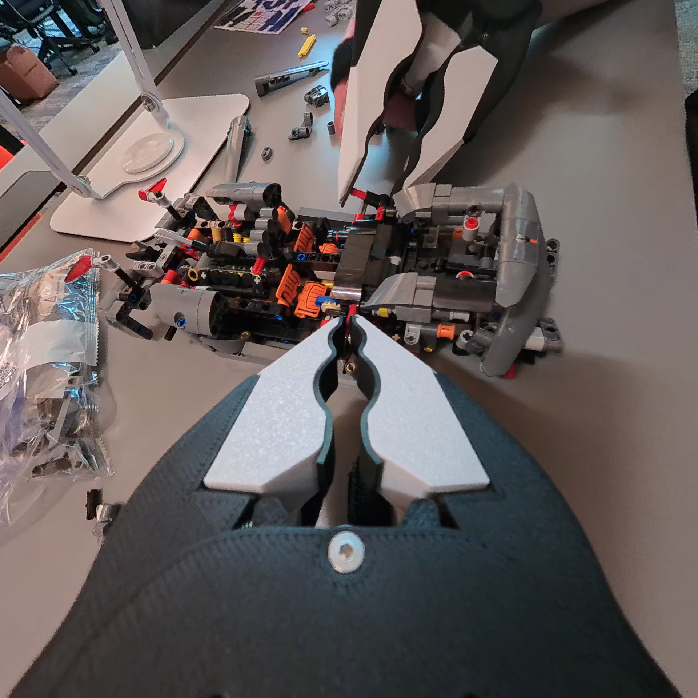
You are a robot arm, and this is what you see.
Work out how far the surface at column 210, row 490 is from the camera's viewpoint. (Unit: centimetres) About 6.3 cm.
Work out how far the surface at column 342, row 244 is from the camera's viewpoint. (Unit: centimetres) About 17.7 cm.
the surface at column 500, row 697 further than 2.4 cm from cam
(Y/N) Y.
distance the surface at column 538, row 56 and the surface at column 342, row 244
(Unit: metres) About 0.274 m.
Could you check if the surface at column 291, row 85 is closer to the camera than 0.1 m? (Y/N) N.
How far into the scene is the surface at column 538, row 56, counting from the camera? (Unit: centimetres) About 26.0 cm.
